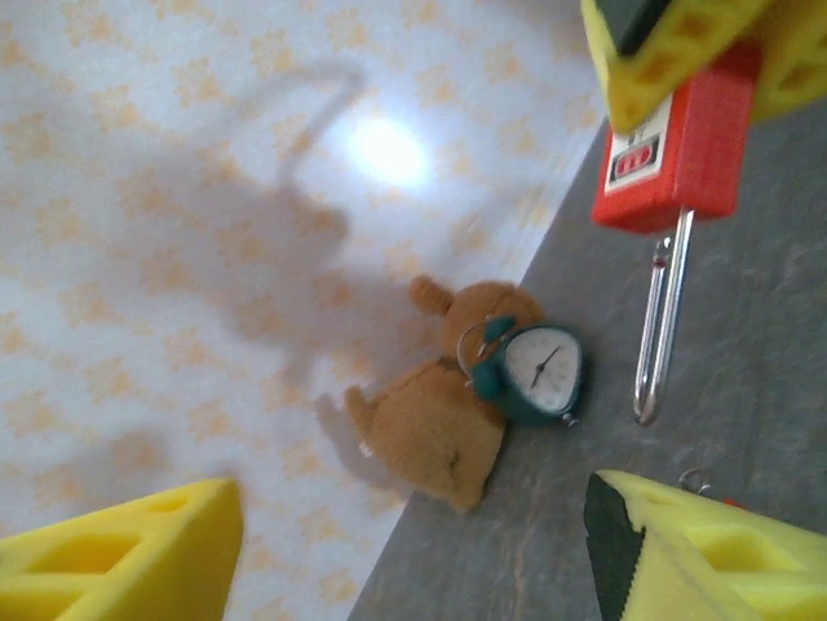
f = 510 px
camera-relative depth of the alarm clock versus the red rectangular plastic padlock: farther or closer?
farther
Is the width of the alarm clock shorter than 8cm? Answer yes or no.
no
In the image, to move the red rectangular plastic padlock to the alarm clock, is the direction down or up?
down
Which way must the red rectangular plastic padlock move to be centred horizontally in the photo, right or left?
left
